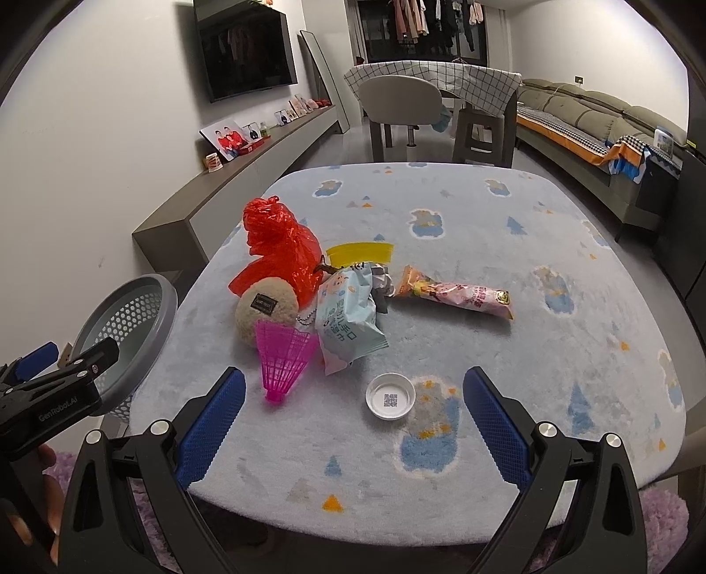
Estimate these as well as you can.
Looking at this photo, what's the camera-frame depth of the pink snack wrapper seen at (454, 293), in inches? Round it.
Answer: 10 in
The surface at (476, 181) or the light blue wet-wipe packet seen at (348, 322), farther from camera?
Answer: the surface at (476, 181)
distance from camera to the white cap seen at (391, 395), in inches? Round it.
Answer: 9 in
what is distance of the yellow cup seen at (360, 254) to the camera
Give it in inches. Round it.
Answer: 12 in
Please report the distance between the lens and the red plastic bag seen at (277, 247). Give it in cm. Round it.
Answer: 28 cm
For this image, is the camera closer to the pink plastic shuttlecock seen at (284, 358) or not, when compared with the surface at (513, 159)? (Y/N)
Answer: Y
